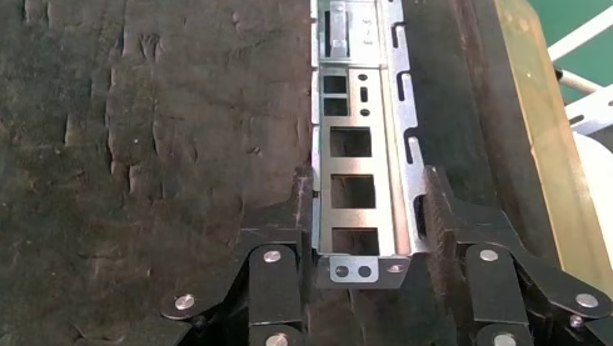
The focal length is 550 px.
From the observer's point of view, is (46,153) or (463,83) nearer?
(46,153)

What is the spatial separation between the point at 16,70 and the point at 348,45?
0.351 ft

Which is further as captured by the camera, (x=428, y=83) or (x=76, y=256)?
(x=428, y=83)

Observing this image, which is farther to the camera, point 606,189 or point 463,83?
point 606,189

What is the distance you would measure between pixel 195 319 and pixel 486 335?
53 mm

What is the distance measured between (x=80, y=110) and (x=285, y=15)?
9.3 cm

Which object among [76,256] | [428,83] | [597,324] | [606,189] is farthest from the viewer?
[606,189]

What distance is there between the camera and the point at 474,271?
0.111 meters

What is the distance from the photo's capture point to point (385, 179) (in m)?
0.165

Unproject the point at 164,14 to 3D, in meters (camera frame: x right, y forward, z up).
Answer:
(-0.050, 0.195, 0.056)

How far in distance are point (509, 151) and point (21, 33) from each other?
0.681 feet

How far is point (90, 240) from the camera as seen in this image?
0.156 m

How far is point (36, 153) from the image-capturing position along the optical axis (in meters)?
0.158

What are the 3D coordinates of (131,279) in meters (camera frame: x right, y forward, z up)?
(-0.049, 0.157, -0.030)

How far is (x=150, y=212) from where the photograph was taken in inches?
6.60

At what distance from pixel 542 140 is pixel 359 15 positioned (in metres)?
0.130

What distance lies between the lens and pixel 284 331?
96 mm

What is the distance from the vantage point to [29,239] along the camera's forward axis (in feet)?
0.487

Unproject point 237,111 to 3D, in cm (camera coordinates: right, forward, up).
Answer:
(-2.4, 19.6, 2.2)

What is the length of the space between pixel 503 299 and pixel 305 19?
6.27 inches

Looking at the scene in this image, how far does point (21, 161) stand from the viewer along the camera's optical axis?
6.09 inches

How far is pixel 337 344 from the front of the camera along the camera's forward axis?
17.8 cm

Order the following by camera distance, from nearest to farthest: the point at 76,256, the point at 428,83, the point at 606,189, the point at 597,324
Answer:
the point at 597,324 → the point at 76,256 → the point at 428,83 → the point at 606,189
